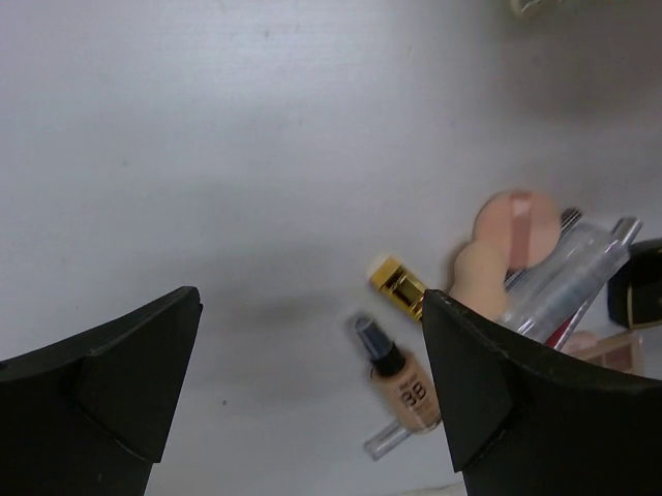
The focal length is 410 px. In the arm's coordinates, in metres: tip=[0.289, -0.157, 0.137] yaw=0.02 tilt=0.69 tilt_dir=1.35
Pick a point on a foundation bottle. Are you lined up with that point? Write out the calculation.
Foundation bottle: pixel (398, 376)
Where the gripper would land if it went straight down: (278, 236)
Gap right in the image ~ 0.078 m
Gap up in the image ~ -0.096 m
Image right, in the arm's axes = (cos(yaw), sin(yaw)) = (cos(0.02), sin(0.02)) = (1.000, 0.020)
Image up, in the arm's axes = (-sin(yaw), cos(yaw)) = (-0.020, 1.000)
Move = gap right * image right + gap up * image up = 0.078 * (1.000, 0.020) + (-0.096) * (-0.020, 1.000) = (0.080, -0.094) m
New position = tip + move = (0.289, -0.157) + (0.080, -0.094) = (0.369, -0.251) m
Distance to move = sqrt(0.080**2 + (-0.094)**2) = 0.123 m
Lined up (within 0.02 m)? 0.123 >= 0.02, so no
